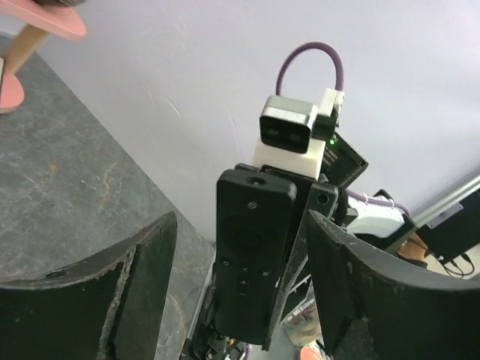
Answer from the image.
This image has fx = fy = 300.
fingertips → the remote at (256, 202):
0.6 inches
